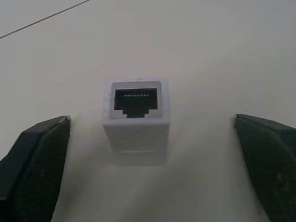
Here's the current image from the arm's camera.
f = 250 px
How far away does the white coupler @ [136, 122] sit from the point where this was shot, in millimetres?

77 millimetres

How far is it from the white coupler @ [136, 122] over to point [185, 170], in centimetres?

3.2 centimetres

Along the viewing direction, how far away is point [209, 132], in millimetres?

105 millimetres

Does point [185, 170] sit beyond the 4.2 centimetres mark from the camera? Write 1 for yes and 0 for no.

1

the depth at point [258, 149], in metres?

0.083 metres

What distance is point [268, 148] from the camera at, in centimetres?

7.7 centimetres

